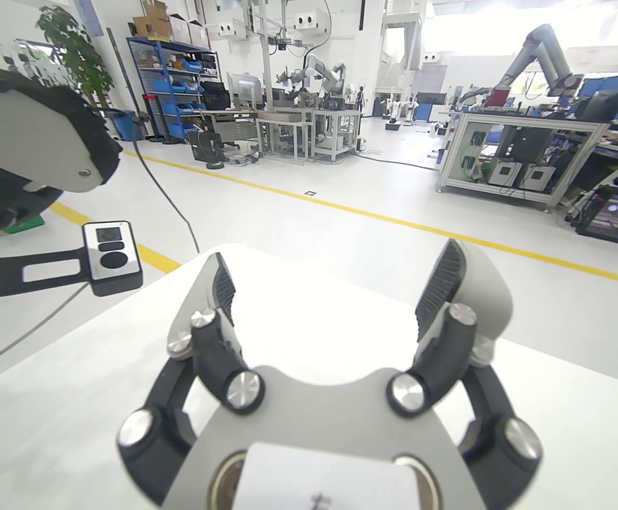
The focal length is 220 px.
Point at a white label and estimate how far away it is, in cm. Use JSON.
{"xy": [280, 477], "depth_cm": 4.5}
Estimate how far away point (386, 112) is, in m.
6.29
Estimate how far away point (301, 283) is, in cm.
44.7
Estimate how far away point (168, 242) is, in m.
1.65
